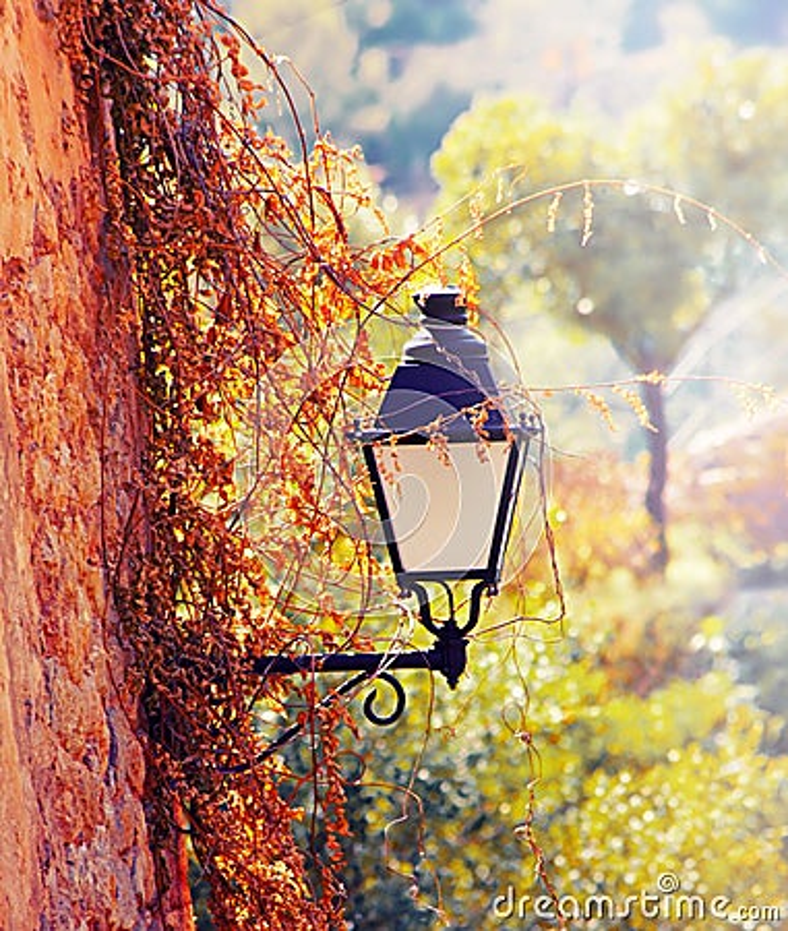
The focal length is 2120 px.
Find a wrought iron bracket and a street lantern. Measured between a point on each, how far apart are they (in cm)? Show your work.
Wrought iron bracket: at (385, 663), depth ≈ 469.0 cm
Street lantern: at (433, 495), depth ≈ 471.3 cm
Gap in the image plane ≈ 38.5 cm
Depth gap = 471.3 − 469.0 = 2.3 cm
Straight-line distance = √(gap in the image plane² + depth gap²) = √(38.5² + 2.3²) = 38.6 cm
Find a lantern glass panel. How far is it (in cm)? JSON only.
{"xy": [447, 505], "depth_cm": 471.9}
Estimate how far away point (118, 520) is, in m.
4.589
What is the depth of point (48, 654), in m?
4.240
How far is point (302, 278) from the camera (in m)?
4.926
